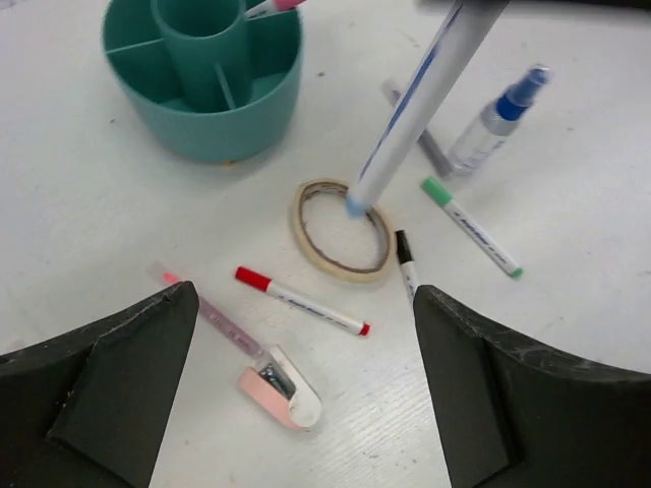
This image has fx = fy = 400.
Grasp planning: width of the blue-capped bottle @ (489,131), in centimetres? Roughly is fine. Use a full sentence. The span of the blue-capped bottle @ (489,131) from edge to edge is 3 cm.
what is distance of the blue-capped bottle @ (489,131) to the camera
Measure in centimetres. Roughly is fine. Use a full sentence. The photo places the blue-capped bottle @ (489,131) at a depth of 32 cm.
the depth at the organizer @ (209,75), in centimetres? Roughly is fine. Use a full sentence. From the viewpoint of this photo, the organizer @ (209,75) is 30 cm away.
